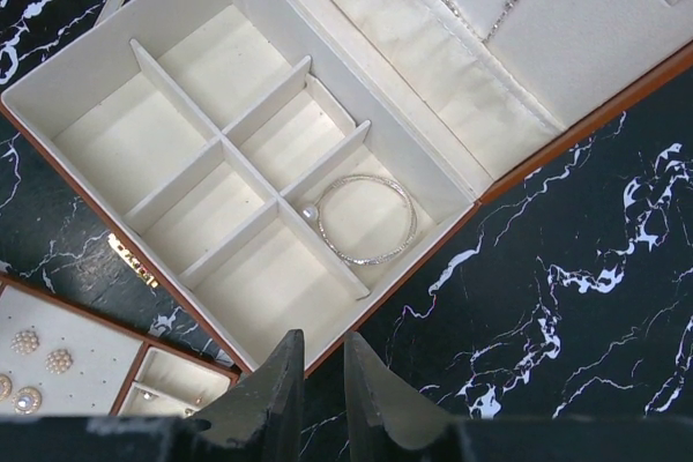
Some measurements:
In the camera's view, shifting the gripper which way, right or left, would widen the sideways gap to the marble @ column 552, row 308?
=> left
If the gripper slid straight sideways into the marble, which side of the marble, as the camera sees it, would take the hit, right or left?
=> left
